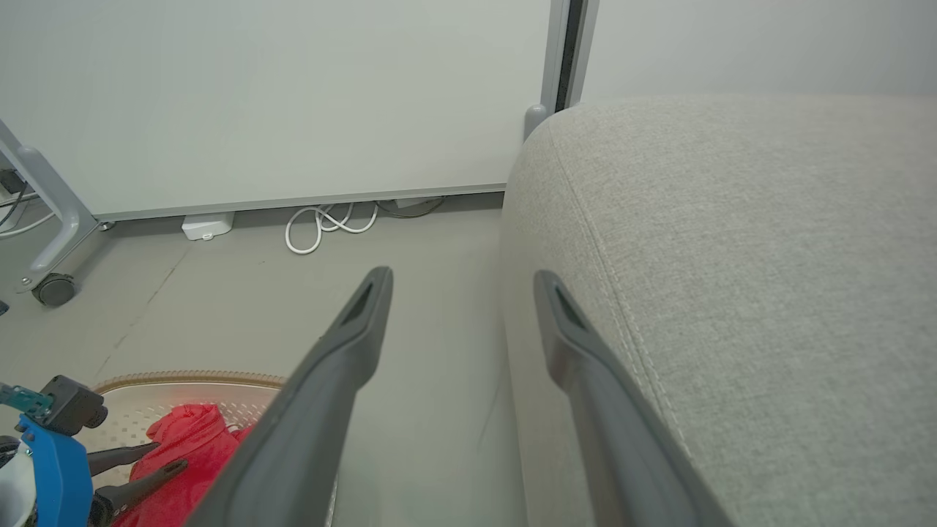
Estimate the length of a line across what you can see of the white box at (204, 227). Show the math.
Real size ≈ 9.9 cm
Edge pixels: (182, 229), (231, 225)
Size in the image = √((231 - 182)² + (229 - 225)²) = 49 px
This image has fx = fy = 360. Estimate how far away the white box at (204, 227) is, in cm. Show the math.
Distance from the camera = focal length × real size / size in the image = 360 × 9.9 / 49 = 72.7 cm
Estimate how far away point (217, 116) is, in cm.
60.7
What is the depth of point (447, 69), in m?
0.585
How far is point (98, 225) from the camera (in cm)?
75.0
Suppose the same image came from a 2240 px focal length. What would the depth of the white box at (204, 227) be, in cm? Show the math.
Distance from the camera = focal length × real size / size in the image = 2240 × 9.9 / 49 = 452.6 cm
